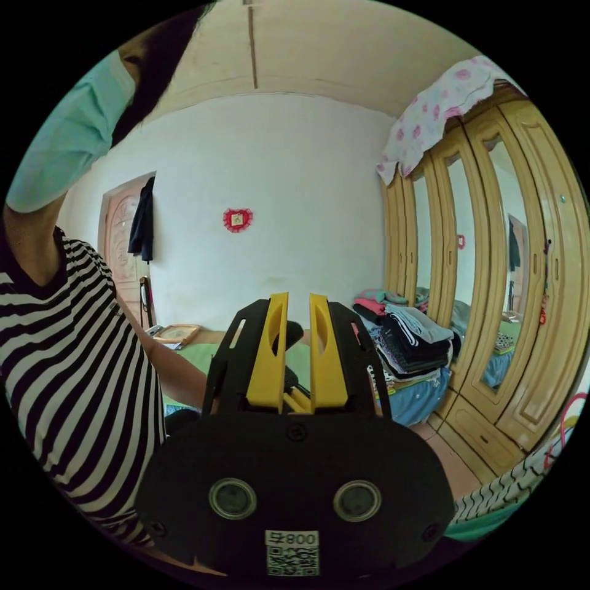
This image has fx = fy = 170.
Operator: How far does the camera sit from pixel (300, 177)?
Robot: The camera is 1705 millimetres from pixel (300, 177).
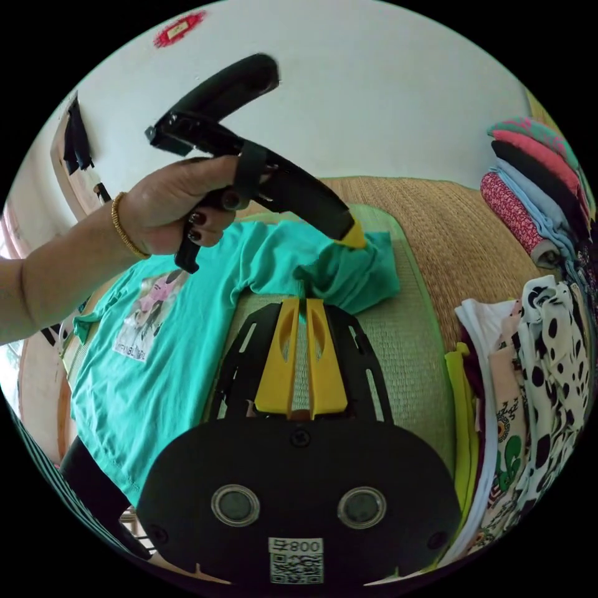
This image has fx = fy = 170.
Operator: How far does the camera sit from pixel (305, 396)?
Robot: The camera is 190 millimetres from pixel (305, 396).
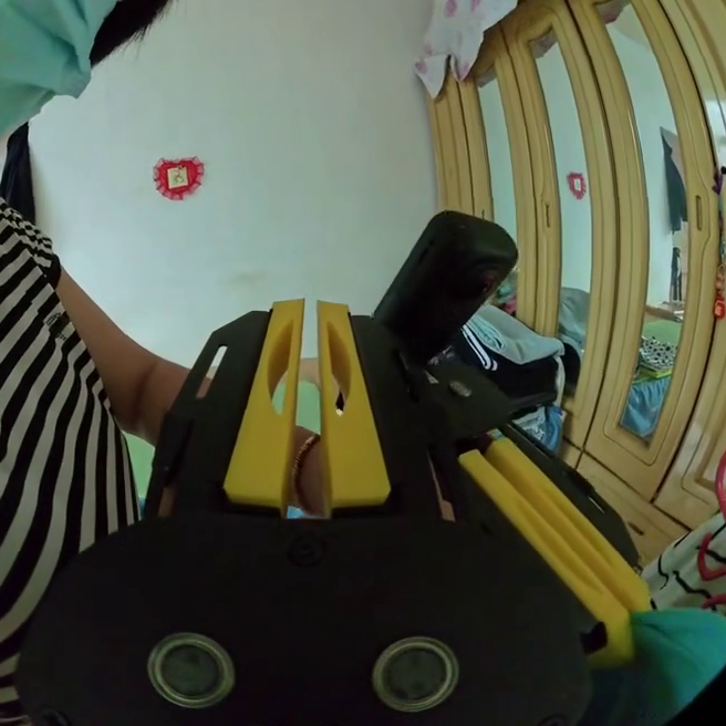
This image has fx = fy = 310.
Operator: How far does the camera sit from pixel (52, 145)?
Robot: The camera is 1017 millimetres from pixel (52, 145).
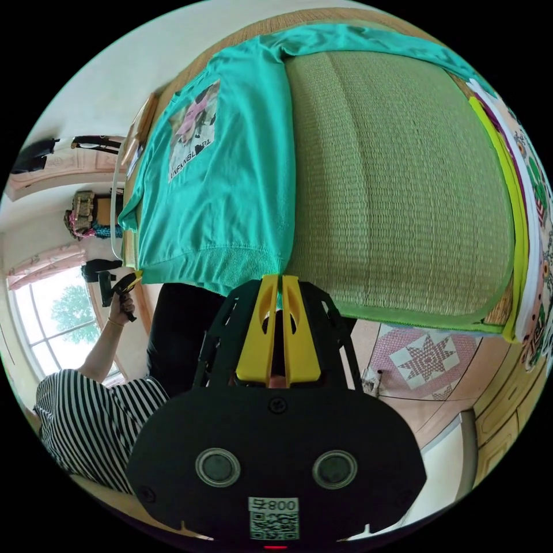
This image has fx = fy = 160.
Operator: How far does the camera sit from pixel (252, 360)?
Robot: The camera is 64 millimetres from pixel (252, 360).
